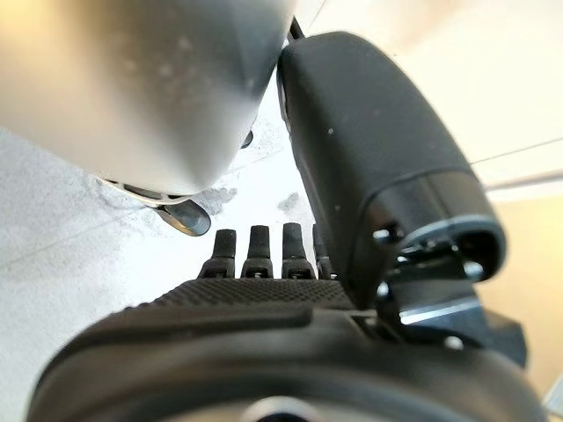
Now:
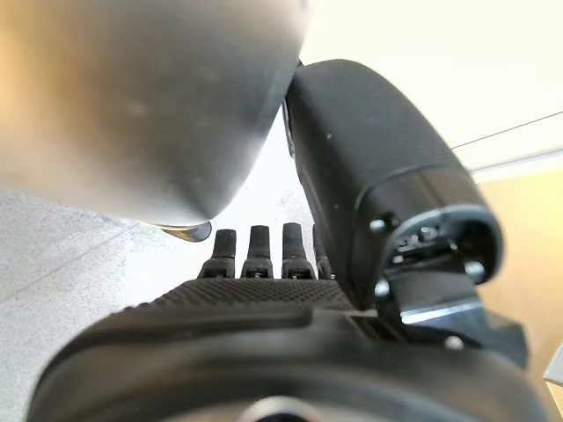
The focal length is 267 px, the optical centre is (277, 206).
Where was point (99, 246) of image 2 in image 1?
[97, 227]
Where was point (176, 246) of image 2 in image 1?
[174, 237]
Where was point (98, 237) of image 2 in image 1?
[98, 219]
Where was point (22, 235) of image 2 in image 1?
[24, 207]
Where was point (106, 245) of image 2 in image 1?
[104, 227]
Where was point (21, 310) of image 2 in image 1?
[12, 281]
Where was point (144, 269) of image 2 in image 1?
[139, 255]
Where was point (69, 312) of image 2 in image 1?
[58, 289]
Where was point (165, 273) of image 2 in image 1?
[159, 263]
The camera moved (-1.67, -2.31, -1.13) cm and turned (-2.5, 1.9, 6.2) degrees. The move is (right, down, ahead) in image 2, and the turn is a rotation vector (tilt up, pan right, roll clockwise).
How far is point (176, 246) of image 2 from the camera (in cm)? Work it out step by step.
Match in image 1: (174, 237)
Lens distortion: small
With the camera's turn undone = (174, 237) rotated by (2.5, -1.9, -6.2) degrees = (168, 237)
Shift in y = 237 - 246 = -9 px, too small to triangulate
Depth by eye ~ 60.8 cm
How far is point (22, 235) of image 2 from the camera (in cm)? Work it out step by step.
Match in image 1: (24, 207)
Lens distortion: small
With the camera's turn undone = (24, 207) rotated by (2.5, -1.9, -6.2) degrees = (8, 224)
Shift in x = 8 - 22 = -14 px
Pixels from centre = 8 - 277 = -269 px
Depth = (focal length * move right - pixels from centre * move ahead) / shift = (267 * (-1.67) - (-269) * (-1.13)) / (-14) = (-445.89 - 303.97) / (-14) = -749.86 / (-14) = 53.6 cm
